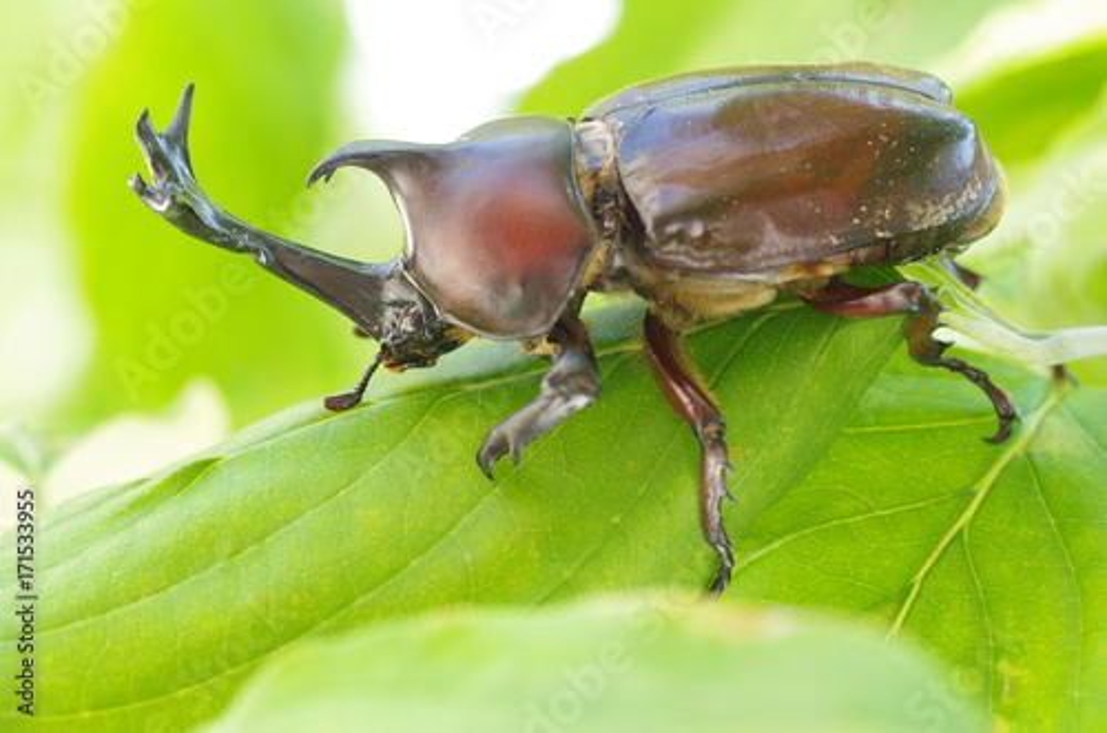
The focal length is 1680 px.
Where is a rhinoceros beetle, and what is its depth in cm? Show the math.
Pixel: (643, 229)
Edge pixels: (171, 222), (1001, 195)
Size in pixels = √((1001 - 171)² + (222 - 195)²) = 830 px
True size ≈ 6.1 cm
Distance = focal length × true size / size in pixels = 1680 × 6.1 / 830 = 12.3 cm
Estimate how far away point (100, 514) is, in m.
0.113
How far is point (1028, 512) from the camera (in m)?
0.122
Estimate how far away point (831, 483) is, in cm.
12.2
